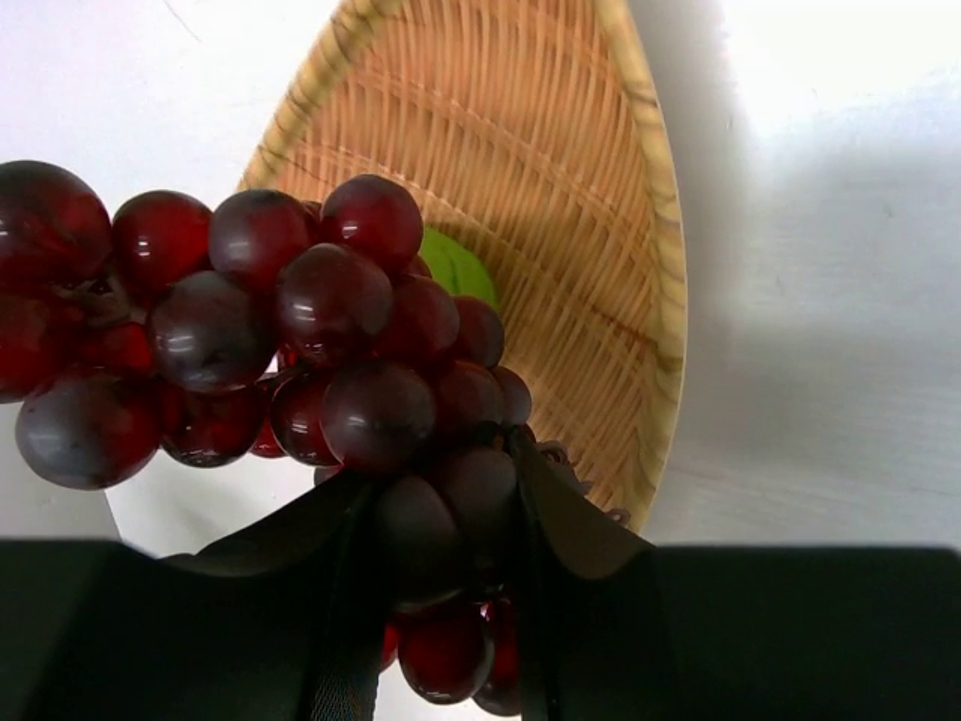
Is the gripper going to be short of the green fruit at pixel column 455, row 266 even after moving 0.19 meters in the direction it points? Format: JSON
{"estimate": false}
